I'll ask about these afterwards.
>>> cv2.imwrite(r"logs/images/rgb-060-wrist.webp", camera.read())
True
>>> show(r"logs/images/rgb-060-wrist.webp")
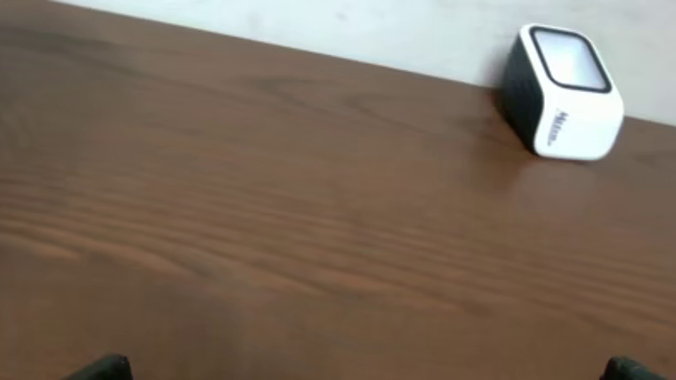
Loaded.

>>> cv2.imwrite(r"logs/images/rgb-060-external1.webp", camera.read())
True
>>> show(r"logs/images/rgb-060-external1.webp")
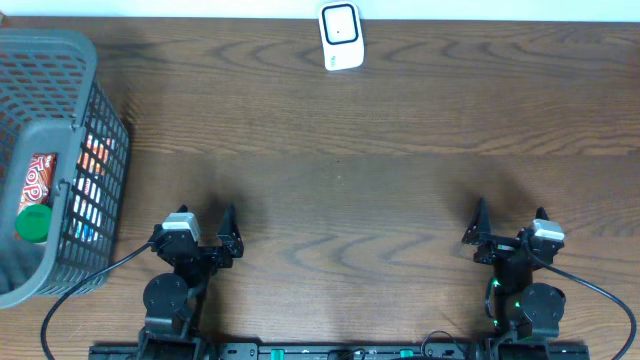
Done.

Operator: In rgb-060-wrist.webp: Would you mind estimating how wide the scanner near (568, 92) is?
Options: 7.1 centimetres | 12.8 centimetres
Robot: 12.8 centimetres
